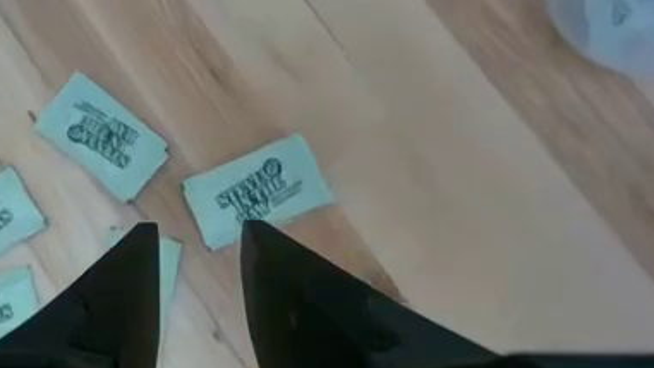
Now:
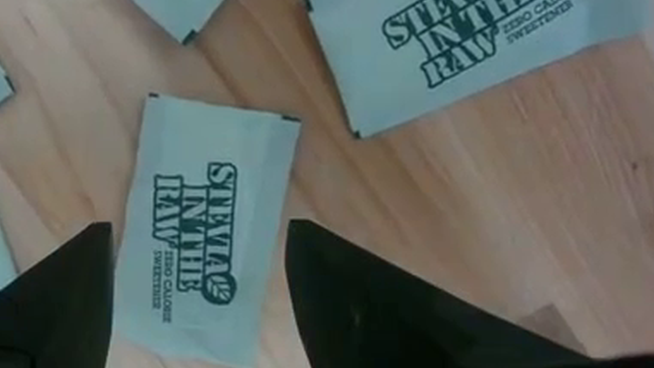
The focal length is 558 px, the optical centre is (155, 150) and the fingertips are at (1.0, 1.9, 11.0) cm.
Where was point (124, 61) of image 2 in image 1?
[98, 211]
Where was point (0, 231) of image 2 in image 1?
[35, 295]
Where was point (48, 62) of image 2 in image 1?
[63, 211]
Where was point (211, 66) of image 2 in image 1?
[139, 214]
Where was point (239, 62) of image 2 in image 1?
[152, 213]
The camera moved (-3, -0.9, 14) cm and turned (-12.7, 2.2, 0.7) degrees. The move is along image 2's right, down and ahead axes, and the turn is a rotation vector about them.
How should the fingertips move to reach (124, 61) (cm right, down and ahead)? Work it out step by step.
Match in image 1: (98, 211)
Lens distortion: small
Without the rotation = (98, 211) rotated by (12.7, -2.2, -0.7) degrees = (76, 88)
Parallax in x = 76 - 124 = -48 px
Pixels from centre = 76 - 155 = -79 px
Depth = (focal length × move right - pixels from centre × move ahead) / parallax = (558 × (-3) - (-79) × 14) / (-48) = (-1674 - (-1106)) / (-48) = -568 / (-48) = 11.8 cm
Right of the camera = (x - centre x) × depth / focal length = (124 - 155) × 11.8 / 558 = -0.7 cm
Down from the camera = (y - centre y) × depth / focal length = (61 - 150) × 11.8 / 558 = -1.9 cm
From the fingertips = (right, down, depth) - fingertips = (-0.7, -1.9, 11.8) - (1.0, 1.9, 11.0) = (-1.7, -3.8, 0.8) cm
Between the fingers? no
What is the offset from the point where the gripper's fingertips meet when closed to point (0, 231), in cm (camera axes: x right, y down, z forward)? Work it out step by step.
Match in image 1: (35, 295)
Lens distortion: small
Without the rotation = (35, 295) rotated by (12.7, -2.2, -0.7) degrees = (18, 170)
Parallax in y = 170 - 231 = -61 px
Pixels from centre = 170 - 150 = 20 px
Depth = (focal length × move down - pixels from centre × move ahead) / parallax = (558 × (-0.9) - 20 × 14) / (-61) = (-502.2 - 280) / (-61) = -782.2 / (-61) = 12.8 cm
Right of the camera = (x - centre x) × depth / focal length = (0 - 155) × 12.8 / 558 = -3.6 cm
Down from the camera = (y - centre y) × depth / focal length = (231 - 150) × 12.8 / 558 = 1.9 cm
From the fingertips = (right, down, depth) - fingertips = (-3.6, 1.9, 12.8) - (1.0, 1.9, 11.0) = (-4.6, 0.0, 1.8) cm
Between the fingers? no
